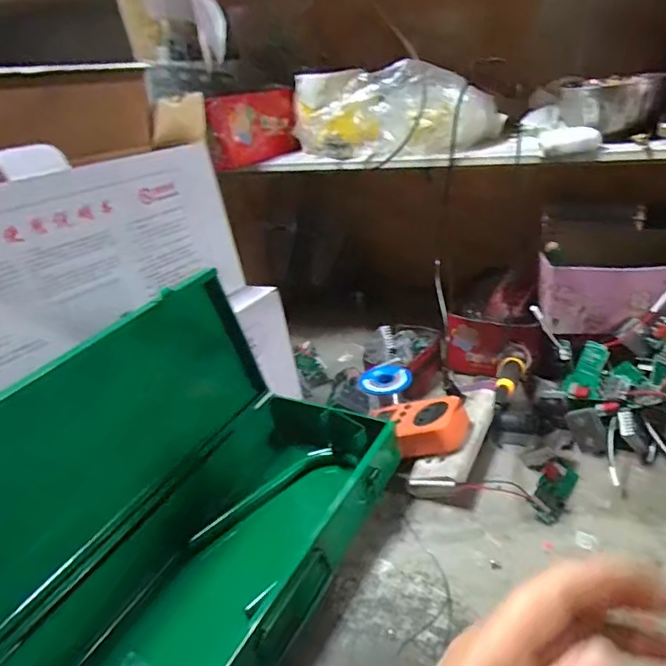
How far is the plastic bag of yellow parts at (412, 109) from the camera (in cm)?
61.9
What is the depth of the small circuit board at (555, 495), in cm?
50.1
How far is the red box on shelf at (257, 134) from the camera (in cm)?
72.3
